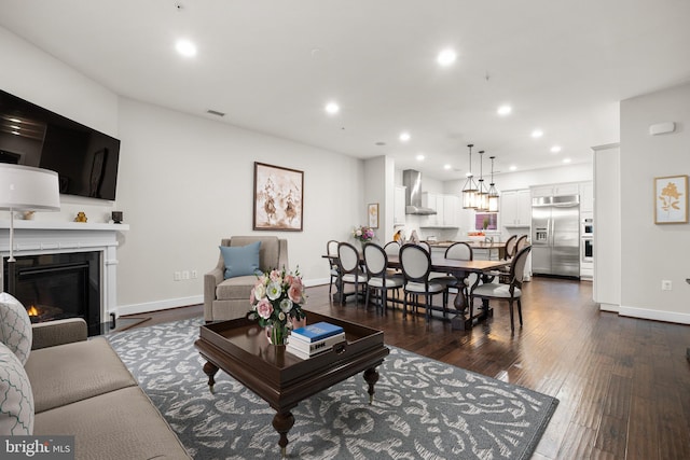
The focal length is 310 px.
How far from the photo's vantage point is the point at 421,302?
4789 mm

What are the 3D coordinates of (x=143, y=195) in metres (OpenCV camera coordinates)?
(-2.70, -0.46, 4.18)

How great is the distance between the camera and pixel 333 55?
3.07 metres

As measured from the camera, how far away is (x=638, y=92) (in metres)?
3.81

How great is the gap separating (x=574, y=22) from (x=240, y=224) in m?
4.76

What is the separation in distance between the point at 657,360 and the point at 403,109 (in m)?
3.77

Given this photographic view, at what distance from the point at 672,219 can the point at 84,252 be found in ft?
22.1

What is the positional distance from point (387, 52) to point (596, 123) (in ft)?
13.0

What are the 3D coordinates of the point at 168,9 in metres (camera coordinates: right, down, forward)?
(-1.38, -1.74, 2.45)

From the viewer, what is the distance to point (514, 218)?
27.8 feet

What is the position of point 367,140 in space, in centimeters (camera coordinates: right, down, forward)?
(42, -169, 588)

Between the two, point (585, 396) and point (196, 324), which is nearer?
point (585, 396)

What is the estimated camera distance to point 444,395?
6.73 feet

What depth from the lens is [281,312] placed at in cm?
175

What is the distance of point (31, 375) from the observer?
136 centimetres

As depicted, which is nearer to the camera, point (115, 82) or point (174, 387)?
point (174, 387)

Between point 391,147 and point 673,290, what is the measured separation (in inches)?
182

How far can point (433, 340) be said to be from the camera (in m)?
3.13

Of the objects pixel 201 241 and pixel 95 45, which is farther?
pixel 201 241

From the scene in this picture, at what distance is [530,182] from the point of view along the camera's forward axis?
27.2ft

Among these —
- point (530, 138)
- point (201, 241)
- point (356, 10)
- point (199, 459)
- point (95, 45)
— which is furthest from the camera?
point (530, 138)

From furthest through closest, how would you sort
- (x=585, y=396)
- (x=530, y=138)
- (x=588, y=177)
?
1. (x=588, y=177)
2. (x=530, y=138)
3. (x=585, y=396)

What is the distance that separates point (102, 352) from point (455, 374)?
7.49 ft
